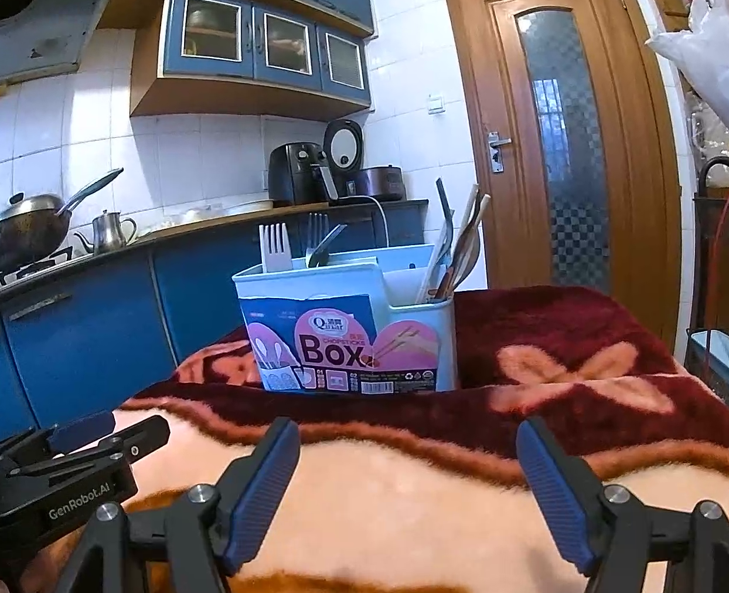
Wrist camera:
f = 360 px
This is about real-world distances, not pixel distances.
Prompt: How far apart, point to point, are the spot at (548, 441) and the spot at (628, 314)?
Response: They're about 35.9 centimetres apart.

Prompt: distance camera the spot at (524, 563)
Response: Estimated at 10.7 centimetres.

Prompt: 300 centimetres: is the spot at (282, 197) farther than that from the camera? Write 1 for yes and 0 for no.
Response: 0

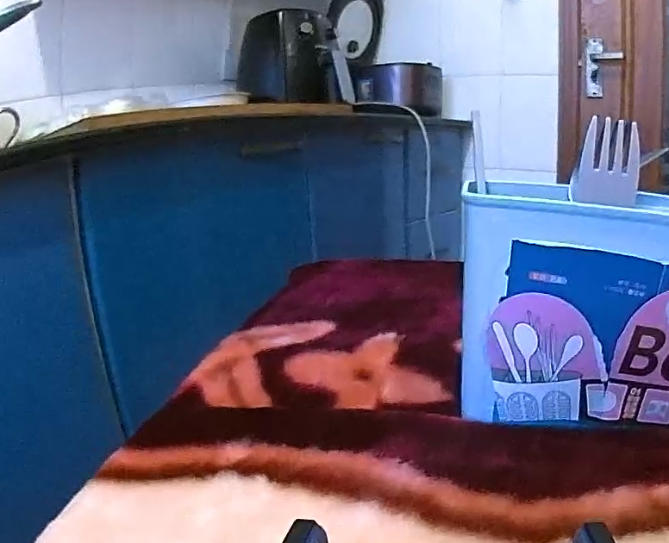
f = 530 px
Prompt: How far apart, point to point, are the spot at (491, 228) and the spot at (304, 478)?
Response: They're about 13.5 centimetres apart.

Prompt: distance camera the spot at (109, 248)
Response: Estimated at 64.3 centimetres.

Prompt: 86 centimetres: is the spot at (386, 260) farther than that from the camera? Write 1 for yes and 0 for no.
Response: 0

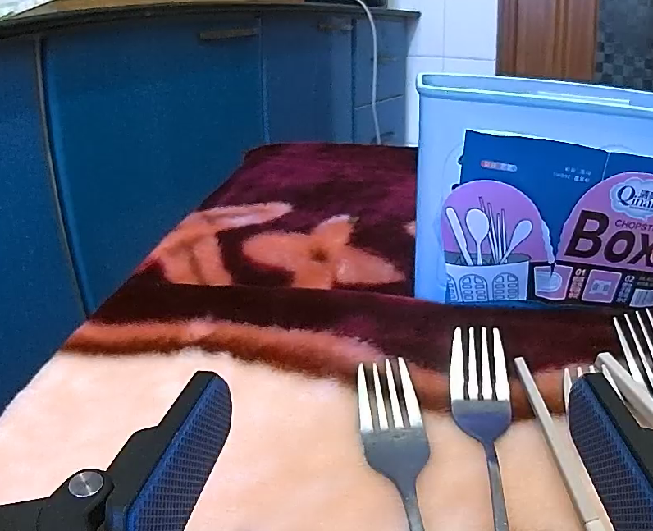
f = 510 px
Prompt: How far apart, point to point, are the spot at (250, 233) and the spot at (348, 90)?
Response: They're about 96.8 centimetres apart.

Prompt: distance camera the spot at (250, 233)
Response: Estimated at 34.9 centimetres.

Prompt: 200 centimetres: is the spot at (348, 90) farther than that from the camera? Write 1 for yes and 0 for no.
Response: 0

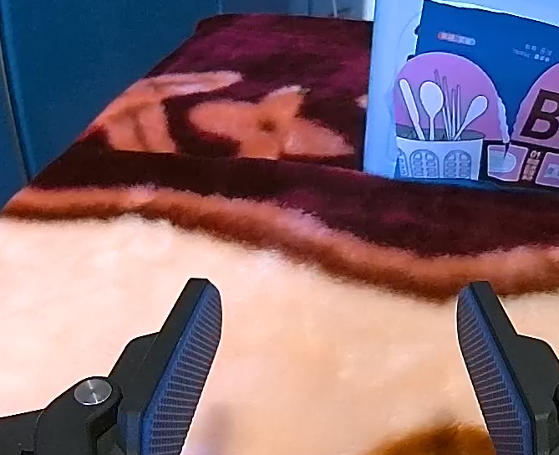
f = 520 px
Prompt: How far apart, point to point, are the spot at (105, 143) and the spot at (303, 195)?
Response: They're about 15.6 centimetres apart.

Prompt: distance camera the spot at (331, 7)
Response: Estimated at 131.5 centimetres.

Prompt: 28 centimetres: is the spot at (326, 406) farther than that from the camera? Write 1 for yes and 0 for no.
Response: 0

